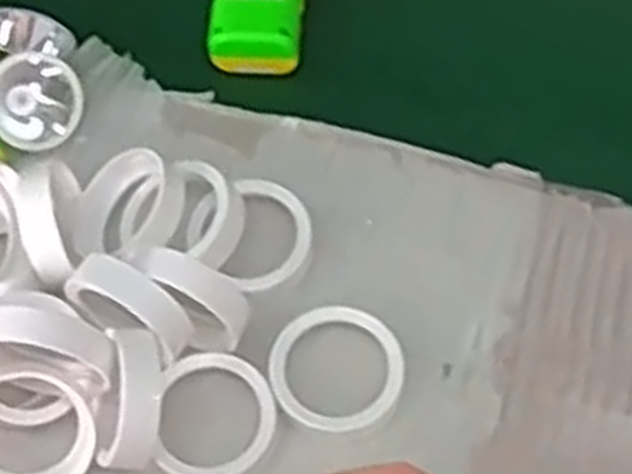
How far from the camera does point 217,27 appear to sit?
1.673ft

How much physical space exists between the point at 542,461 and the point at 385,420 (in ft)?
0.20

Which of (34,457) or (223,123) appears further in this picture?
(223,123)

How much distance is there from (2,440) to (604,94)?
0.33m

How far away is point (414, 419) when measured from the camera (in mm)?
443

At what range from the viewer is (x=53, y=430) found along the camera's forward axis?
17.65 inches

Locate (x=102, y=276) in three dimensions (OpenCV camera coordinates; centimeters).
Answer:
(-8.4, 1.5, 42.9)

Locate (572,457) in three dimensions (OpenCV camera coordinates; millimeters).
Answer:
(99, 85, 433)

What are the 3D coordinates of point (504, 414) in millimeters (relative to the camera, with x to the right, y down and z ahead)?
(74, 70, 440)

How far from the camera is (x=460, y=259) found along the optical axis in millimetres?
468

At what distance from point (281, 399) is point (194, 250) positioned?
0.230 ft

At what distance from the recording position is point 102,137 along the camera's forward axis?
1.667ft

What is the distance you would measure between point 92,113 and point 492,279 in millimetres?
198

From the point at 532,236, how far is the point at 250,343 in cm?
12.6

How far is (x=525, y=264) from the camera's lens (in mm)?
463

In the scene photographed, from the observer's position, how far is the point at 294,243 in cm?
47.0

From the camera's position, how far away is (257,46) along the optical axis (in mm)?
509

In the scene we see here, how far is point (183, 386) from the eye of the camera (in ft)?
1.47

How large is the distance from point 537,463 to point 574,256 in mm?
88
